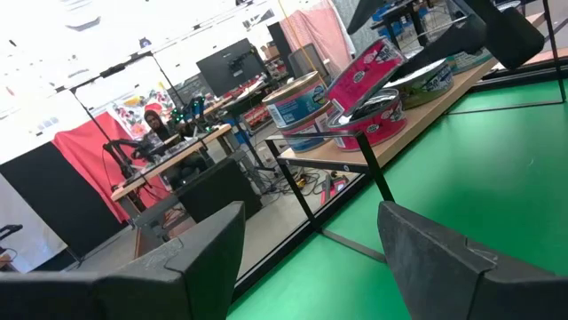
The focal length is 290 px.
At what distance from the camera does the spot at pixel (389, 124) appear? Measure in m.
0.289 metres, roughly.
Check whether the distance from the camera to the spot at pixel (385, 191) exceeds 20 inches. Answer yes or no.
no
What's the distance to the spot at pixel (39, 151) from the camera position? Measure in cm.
Around 394.6 centimetres.
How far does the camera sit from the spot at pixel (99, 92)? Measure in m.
Close to 4.070 metres.
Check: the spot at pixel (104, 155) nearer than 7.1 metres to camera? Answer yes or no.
yes
